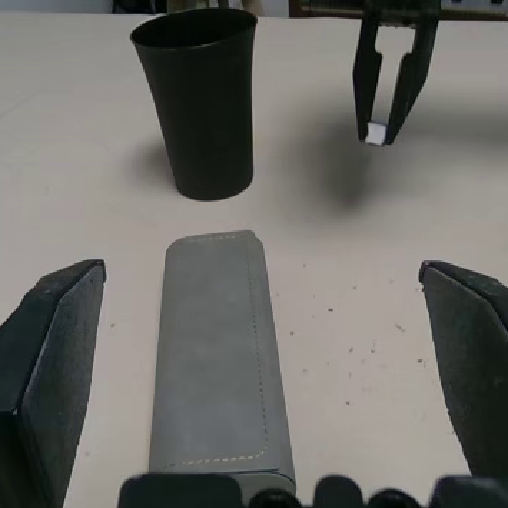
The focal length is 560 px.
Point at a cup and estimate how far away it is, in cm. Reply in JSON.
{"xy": [196, 52], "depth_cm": 32.7}
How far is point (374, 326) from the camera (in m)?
0.293
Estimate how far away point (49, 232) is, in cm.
40.2
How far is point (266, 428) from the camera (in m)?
0.227
